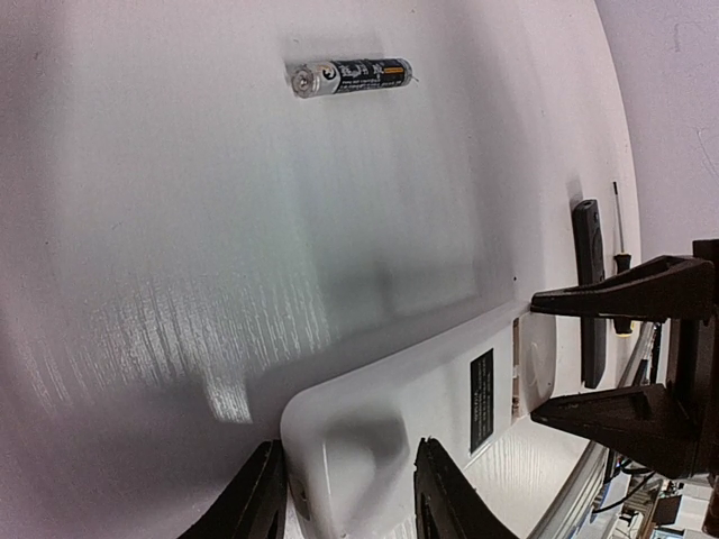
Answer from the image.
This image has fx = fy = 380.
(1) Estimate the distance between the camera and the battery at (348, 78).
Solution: 0.099 meters
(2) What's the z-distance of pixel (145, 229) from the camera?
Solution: 0.076 meters
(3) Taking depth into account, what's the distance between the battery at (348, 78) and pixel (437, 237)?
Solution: 0.065 meters
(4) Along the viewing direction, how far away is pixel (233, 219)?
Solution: 0.089 meters
